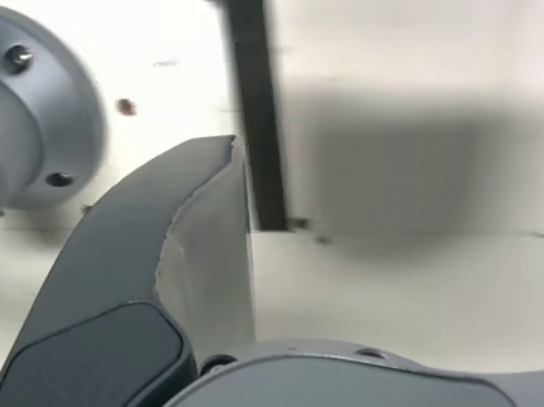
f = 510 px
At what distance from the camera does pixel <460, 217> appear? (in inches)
Close to 9.7 in.
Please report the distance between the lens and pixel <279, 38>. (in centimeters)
The camera is 20.8 cm from pixel <279, 38>.
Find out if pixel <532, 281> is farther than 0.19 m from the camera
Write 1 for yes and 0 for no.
1
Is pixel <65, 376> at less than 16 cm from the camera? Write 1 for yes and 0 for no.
1
